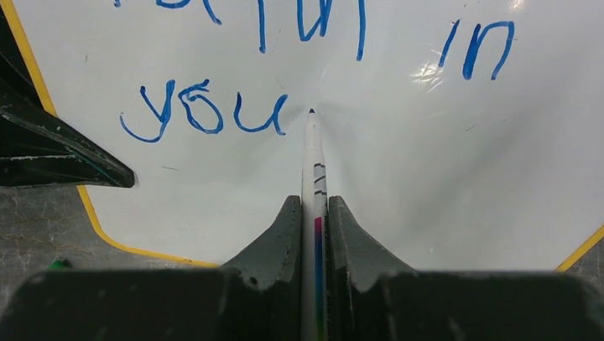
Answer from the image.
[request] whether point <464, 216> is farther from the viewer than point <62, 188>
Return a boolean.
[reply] false
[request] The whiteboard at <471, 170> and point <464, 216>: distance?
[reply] ~3.9 centimetres
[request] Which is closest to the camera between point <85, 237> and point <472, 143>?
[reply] point <472, 143>
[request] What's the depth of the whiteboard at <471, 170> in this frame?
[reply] ~20.1 centimetres
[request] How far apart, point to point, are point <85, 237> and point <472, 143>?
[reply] ~32.2 centimetres
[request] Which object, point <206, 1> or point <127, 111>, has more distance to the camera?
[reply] point <127, 111>
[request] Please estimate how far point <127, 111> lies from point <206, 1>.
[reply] ~8.6 centimetres
